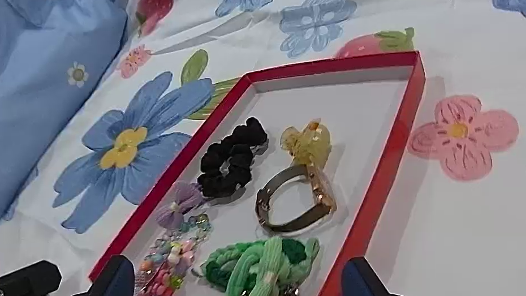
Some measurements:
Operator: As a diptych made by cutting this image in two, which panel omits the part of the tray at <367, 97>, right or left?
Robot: Left
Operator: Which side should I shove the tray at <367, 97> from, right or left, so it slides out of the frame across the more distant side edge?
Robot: Right
